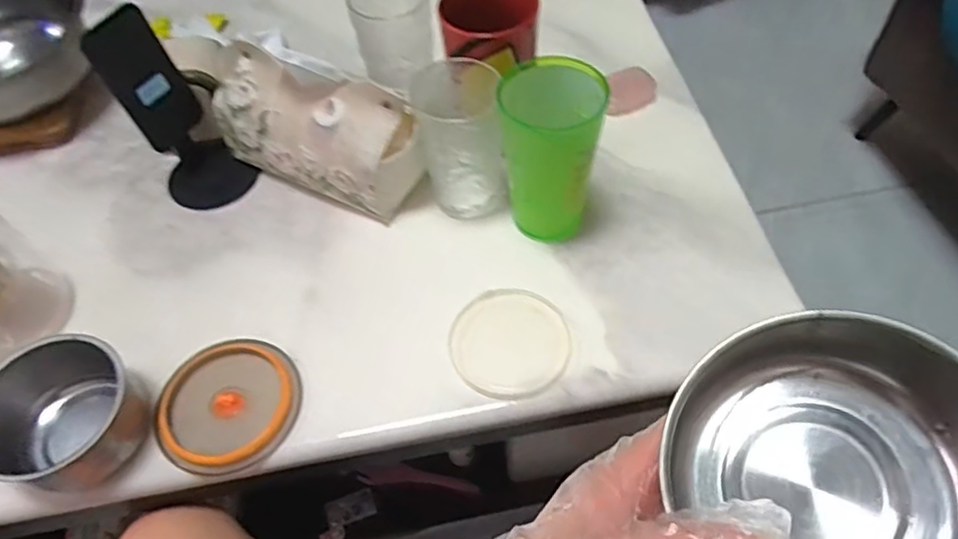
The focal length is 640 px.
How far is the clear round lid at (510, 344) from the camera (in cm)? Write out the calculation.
Edge pixels: (448, 344), (572, 344)
Actual size ≈ 10.3 cm
Size in pixels = 572 − 448 = 124 px
Distance from the camera = focal length × actual size ÷ size in pixels = 640 × 10.3 ÷ 124 = 53.2 cm
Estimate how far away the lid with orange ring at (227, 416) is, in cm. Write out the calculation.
Edge pixels: (156, 406), (300, 406)
Actual size ≈ 11.6 cm
Size in pixels = 300 − 156 = 144 px
Distance from the camera = focal length × actual size ÷ size in pixels = 640 × 11.6 ÷ 144 = 51.6 cm
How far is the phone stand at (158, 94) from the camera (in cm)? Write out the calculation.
Edge pixels: (97, 23), (230, 204)
Actual size ≈ 20.8 cm
Size in pixels = √((230 − 97)² + (204 − 23)²) = 225 px
Distance from the camera = focal length × actual size ÷ size in pixels = 640 × 20.8 ÷ 225 = 59.2 cm
